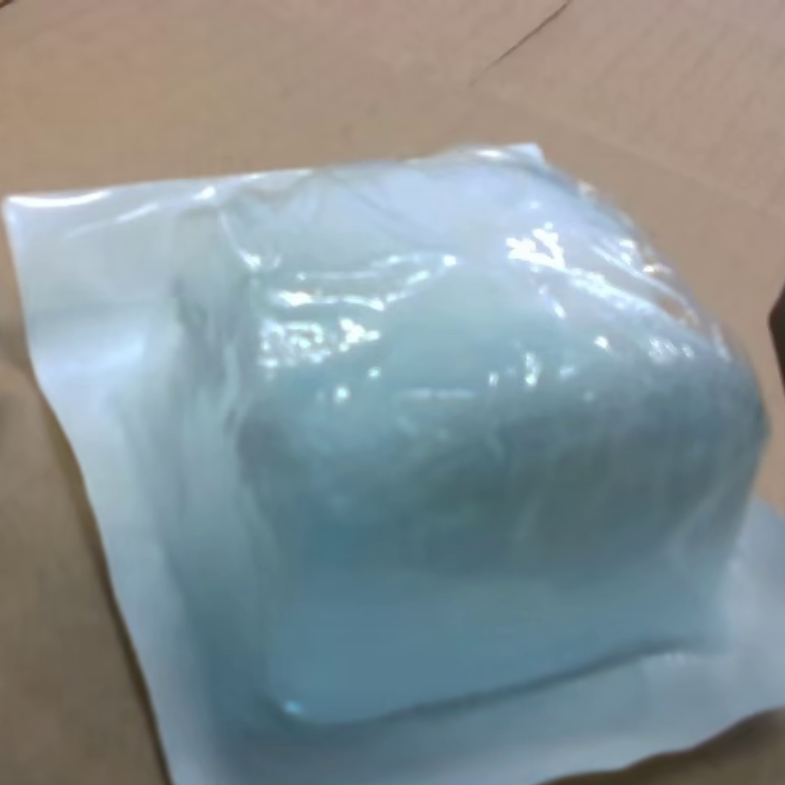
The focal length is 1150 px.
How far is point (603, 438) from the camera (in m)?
0.094
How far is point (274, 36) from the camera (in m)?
0.208
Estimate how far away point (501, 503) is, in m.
0.092
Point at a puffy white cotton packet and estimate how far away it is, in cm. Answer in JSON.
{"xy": [413, 432], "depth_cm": 9.1}
